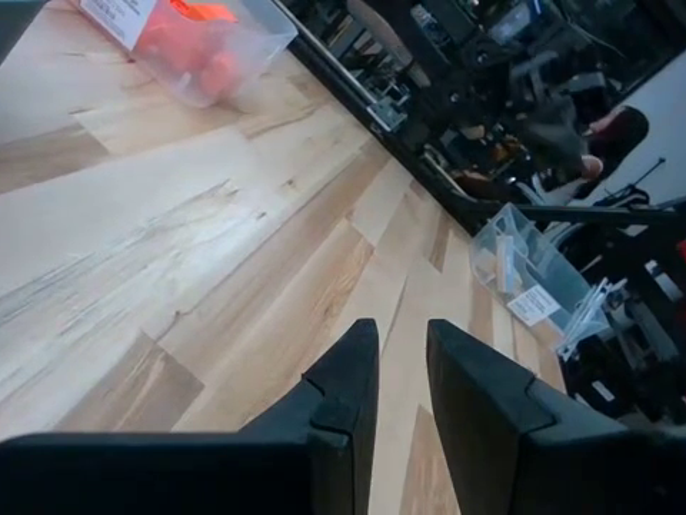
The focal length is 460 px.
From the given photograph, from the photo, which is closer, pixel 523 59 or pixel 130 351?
pixel 130 351

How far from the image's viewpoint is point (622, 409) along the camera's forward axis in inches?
31.27

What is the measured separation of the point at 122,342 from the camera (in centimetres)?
21.8

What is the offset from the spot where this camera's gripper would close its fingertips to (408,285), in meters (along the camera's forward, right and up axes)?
(0.354, 0.052, -0.008)

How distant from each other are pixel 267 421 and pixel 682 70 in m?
5.04

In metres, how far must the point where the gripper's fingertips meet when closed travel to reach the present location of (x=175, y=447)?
0.08

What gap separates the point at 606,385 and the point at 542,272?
0.26 meters

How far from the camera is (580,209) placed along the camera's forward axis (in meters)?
0.71

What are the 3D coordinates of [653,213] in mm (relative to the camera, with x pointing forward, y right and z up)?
(670, 463, 65)

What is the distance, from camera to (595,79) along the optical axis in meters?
0.56

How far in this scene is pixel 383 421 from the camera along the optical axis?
30.6cm

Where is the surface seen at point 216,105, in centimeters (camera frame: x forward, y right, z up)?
(42.9, -11.6, 14.0)

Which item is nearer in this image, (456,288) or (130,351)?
(130,351)

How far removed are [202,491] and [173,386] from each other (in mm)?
201

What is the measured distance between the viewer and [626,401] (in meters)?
0.79

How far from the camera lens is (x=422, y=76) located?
27.65 inches

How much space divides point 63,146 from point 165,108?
0.11 metres

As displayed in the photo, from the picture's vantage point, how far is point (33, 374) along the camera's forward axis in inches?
7.24

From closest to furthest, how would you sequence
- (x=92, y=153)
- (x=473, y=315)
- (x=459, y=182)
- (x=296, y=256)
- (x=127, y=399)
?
(x=127, y=399) → (x=92, y=153) → (x=296, y=256) → (x=473, y=315) → (x=459, y=182)

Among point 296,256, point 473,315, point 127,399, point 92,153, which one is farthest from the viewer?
point 473,315

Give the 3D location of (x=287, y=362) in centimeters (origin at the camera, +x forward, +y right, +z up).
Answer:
(28.2, -3.3, -6.4)

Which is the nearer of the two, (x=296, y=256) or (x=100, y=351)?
(x=100, y=351)

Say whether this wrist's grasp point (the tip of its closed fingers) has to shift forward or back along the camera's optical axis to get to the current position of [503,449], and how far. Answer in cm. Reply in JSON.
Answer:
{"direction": "back", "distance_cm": 4.7}

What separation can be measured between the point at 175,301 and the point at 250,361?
0.05m

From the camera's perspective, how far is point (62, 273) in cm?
21.9

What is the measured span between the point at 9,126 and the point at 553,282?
703mm

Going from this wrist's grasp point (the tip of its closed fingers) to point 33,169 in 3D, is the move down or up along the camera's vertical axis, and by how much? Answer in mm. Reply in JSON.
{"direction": "up", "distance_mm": 66}
